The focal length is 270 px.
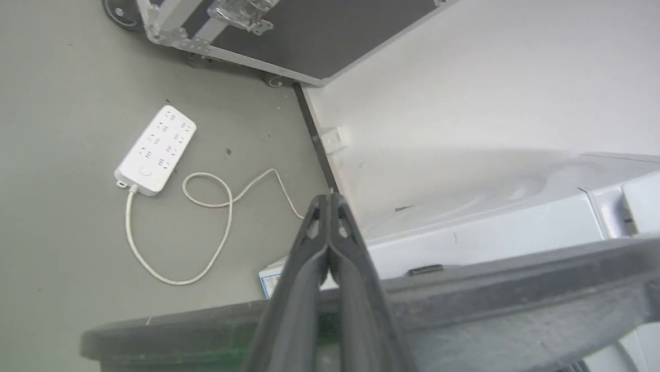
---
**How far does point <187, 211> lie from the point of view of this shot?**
0.680 metres

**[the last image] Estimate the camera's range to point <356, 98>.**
1.190 metres

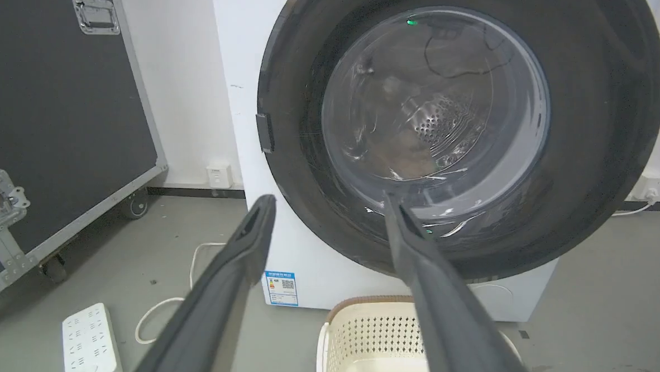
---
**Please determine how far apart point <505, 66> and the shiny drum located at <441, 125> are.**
0.123 metres

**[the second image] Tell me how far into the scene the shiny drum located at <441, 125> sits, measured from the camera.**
0.461 metres

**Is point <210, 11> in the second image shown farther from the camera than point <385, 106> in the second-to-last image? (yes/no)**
no

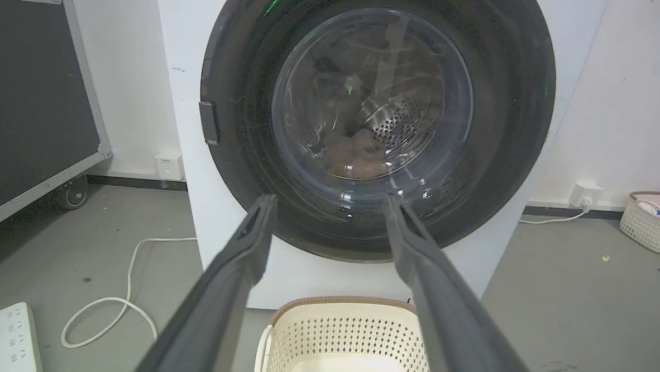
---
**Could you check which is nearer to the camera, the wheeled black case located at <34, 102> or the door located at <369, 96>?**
the door

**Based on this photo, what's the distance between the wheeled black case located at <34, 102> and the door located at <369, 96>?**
0.973 metres

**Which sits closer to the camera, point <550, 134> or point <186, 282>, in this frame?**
point <550, 134>

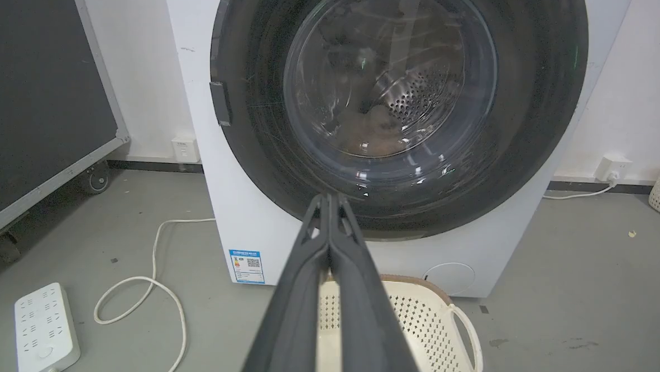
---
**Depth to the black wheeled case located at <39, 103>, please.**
0.737 metres

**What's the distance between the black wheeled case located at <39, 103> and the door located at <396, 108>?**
0.982 metres

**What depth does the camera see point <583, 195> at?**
1.040 metres

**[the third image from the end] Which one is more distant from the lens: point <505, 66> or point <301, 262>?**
point <301, 262>

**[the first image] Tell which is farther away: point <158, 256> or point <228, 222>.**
point <228, 222>

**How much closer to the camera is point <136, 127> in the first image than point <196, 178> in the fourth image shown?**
0.472 metres

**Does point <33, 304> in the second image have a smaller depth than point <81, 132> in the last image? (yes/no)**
yes

